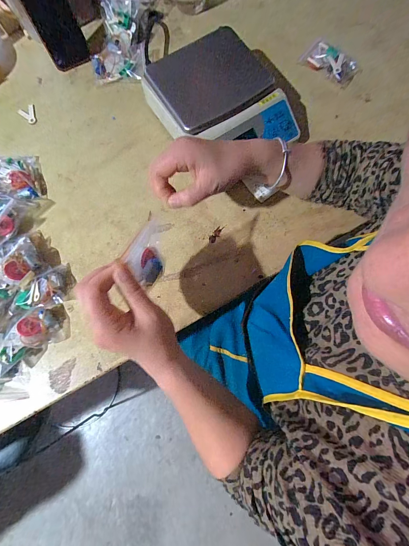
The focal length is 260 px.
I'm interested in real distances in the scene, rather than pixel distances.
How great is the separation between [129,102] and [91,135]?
0.104 metres

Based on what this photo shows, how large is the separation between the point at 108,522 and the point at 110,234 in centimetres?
107.7

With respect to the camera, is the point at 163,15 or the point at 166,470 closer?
the point at 163,15

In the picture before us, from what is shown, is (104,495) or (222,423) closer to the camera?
(222,423)

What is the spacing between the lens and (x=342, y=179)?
0.376 meters

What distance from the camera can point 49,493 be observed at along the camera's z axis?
0.960 meters

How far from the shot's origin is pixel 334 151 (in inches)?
14.51

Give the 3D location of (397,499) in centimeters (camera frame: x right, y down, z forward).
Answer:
(11.6, 13.6, 15.5)

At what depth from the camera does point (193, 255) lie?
43.8cm

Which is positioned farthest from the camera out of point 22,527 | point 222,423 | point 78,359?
point 22,527

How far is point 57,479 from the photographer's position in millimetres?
958

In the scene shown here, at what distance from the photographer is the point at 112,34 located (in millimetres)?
526

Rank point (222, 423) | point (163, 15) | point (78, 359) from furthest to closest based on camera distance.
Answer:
point (163, 15), point (78, 359), point (222, 423)

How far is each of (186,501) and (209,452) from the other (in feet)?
2.856

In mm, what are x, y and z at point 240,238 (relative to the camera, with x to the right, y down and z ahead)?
(62, -59, 446)

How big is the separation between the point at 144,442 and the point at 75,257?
2.929 feet

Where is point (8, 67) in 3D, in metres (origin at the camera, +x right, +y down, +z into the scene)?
(-0.397, -0.416, 0.524)

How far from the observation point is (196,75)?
0.501 m

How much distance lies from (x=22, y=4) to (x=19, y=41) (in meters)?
0.116

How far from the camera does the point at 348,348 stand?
230mm

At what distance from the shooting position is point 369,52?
537 mm

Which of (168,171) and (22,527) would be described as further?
(22,527)

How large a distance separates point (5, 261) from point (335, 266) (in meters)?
0.479
